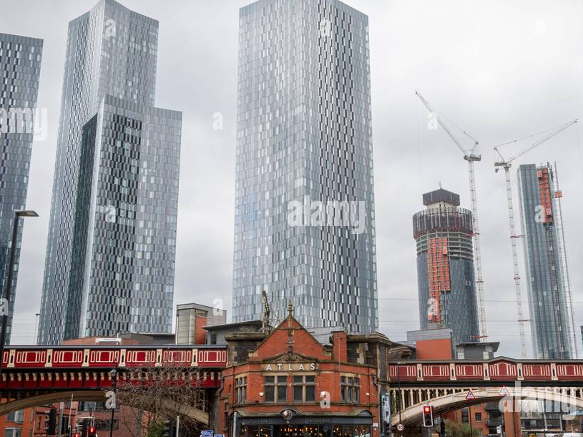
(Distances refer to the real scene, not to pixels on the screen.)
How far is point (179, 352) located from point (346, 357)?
14.5 metres

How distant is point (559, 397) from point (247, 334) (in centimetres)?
2933

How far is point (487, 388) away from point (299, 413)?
63.2ft

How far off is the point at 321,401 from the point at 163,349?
585 inches

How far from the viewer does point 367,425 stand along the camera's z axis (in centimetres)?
4924

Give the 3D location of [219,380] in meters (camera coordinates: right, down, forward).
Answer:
(-6.25, 14.26, 52.68)

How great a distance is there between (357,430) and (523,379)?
1738 centimetres

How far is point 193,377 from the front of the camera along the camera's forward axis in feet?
168

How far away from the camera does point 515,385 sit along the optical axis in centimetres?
5371

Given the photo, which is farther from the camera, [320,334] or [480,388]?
[320,334]

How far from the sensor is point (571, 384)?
2116 inches

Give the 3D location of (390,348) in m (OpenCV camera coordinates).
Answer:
(11.27, 14.77, 66.86)

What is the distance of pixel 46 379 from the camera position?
5183 centimetres

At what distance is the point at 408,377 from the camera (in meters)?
55.5

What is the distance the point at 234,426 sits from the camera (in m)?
46.4

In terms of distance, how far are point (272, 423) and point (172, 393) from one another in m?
8.07

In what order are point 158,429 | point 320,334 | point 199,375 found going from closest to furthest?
1. point 158,429
2. point 199,375
3. point 320,334

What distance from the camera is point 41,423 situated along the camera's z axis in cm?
7897

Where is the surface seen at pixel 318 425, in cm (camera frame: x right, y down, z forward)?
(216, 1634, 4663)

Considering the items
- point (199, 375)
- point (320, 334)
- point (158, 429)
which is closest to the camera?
point (158, 429)

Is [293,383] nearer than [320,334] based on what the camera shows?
Yes

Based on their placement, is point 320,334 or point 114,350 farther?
point 320,334

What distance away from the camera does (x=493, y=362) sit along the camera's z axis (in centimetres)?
5451
